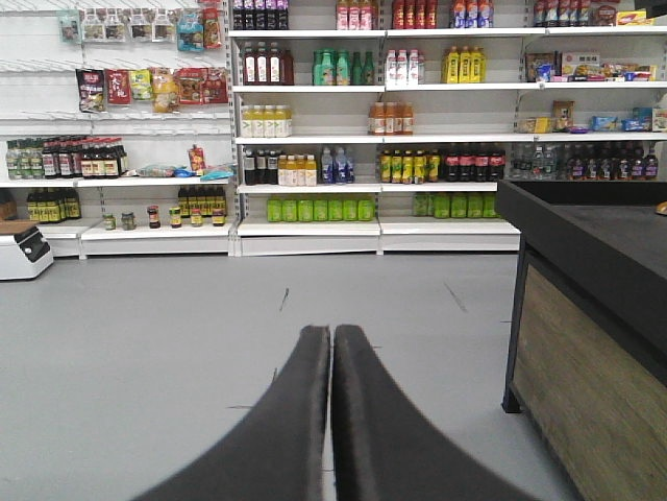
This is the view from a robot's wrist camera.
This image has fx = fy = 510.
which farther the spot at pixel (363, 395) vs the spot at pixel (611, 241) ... the spot at pixel (611, 241)
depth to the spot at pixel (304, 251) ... 314cm
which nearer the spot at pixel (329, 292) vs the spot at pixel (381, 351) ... the spot at pixel (381, 351)
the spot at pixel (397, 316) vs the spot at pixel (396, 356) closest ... the spot at pixel (396, 356)
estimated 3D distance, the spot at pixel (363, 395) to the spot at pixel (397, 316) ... 227cm
